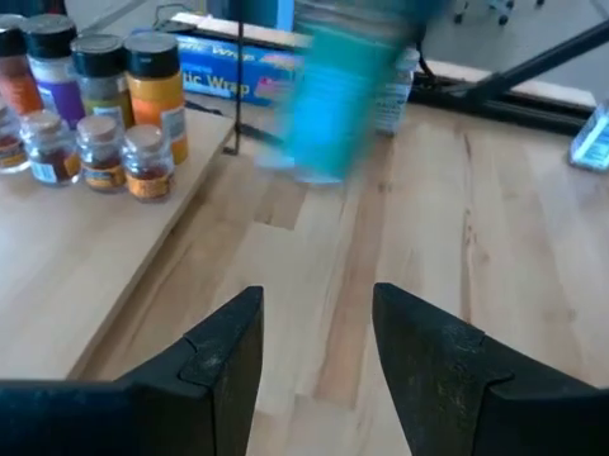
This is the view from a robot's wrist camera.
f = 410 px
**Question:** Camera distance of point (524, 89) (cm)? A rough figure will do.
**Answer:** 70 cm

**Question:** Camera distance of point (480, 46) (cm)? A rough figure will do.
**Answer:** 311 cm

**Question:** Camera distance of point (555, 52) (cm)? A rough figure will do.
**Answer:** 57 cm

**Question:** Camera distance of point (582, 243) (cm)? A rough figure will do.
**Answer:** 46 cm

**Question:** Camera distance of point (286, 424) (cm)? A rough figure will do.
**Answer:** 28 cm

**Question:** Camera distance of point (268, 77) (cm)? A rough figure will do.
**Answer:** 56 cm

